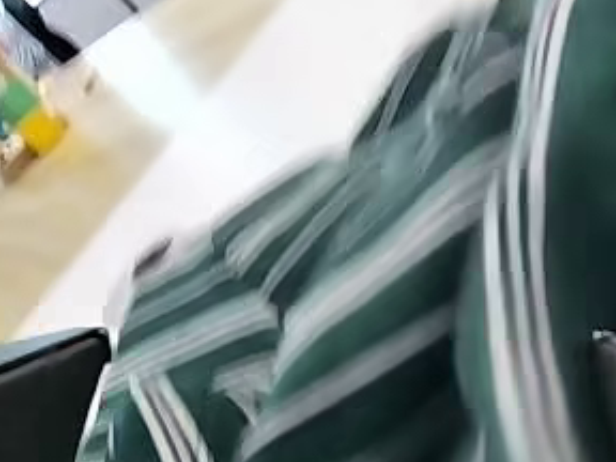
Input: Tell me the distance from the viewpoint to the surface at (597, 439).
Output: The camera is 8.3cm from the surface at (597, 439).
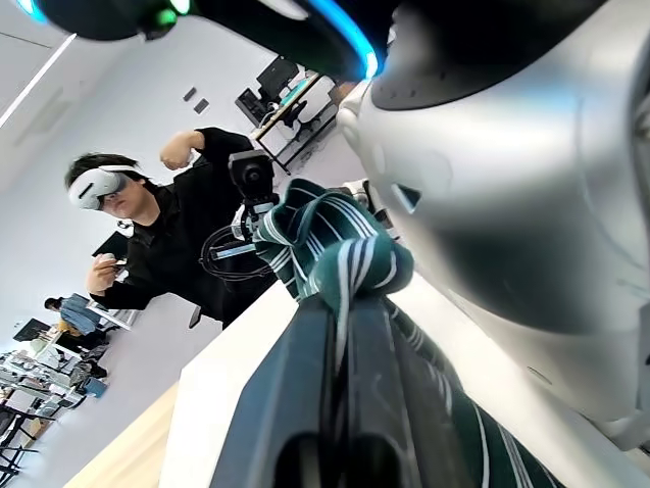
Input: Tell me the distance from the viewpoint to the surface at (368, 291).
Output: The camera is 8.0cm from the surface at (368, 291).
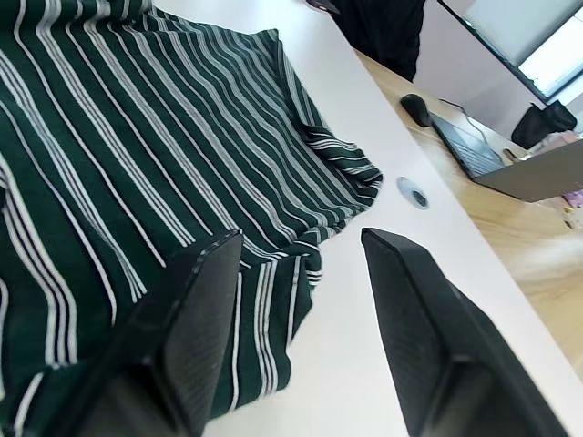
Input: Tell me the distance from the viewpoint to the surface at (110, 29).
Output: The camera is 23.7cm from the surface at (110, 29).
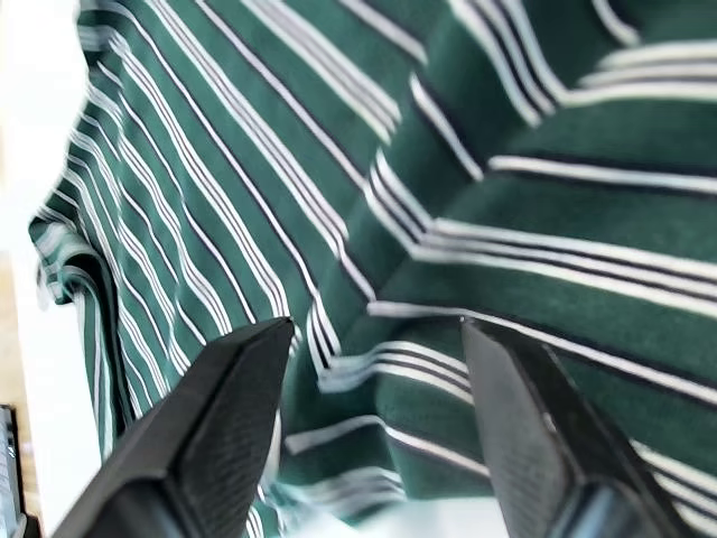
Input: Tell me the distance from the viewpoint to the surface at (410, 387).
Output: The camera is 10.6cm from the surface at (410, 387).
